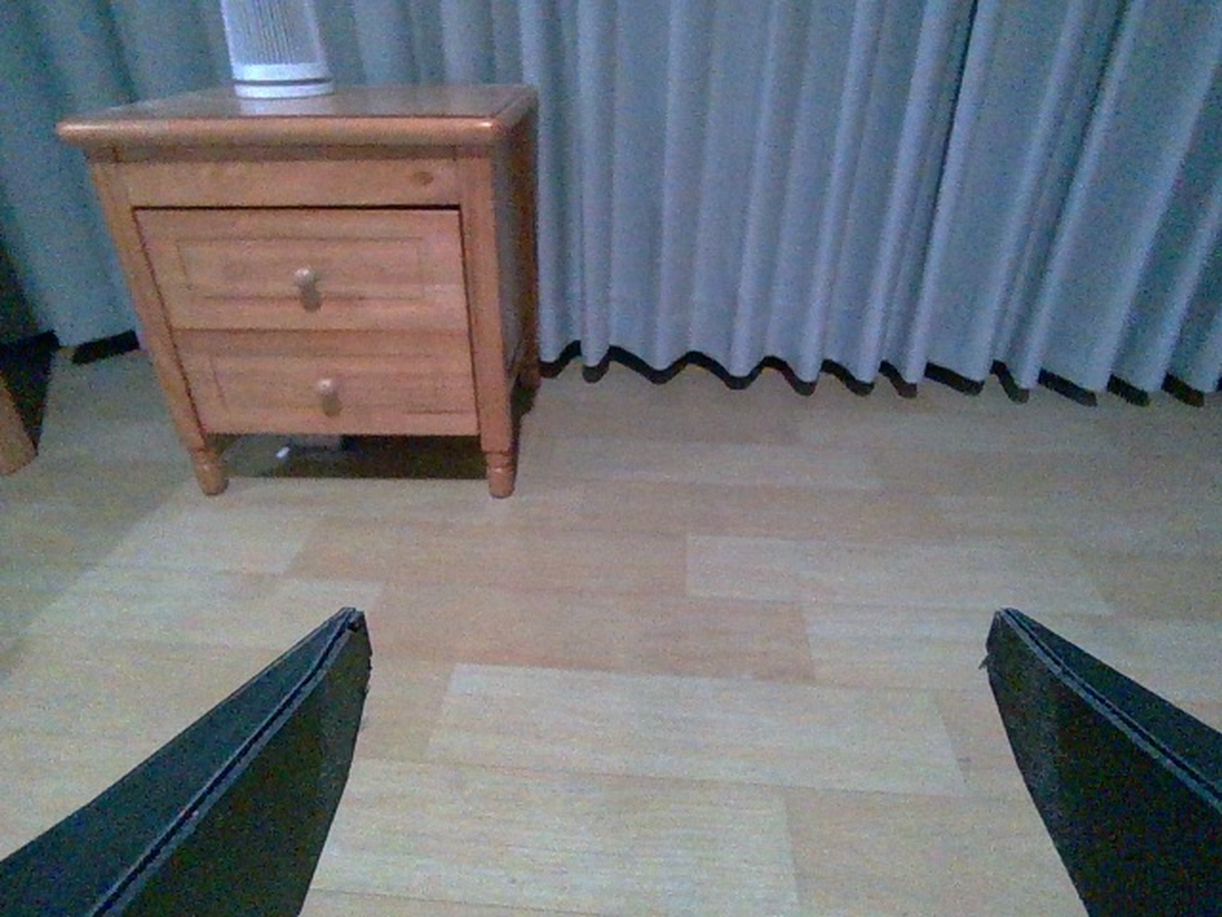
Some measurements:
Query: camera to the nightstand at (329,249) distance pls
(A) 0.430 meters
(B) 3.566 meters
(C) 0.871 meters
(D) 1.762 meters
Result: C
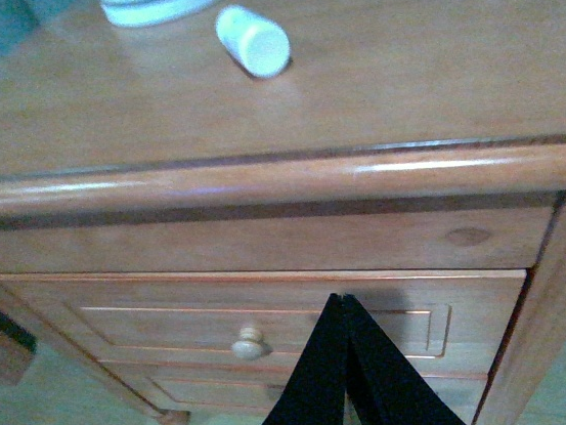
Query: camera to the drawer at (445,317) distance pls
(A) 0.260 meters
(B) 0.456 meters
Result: A
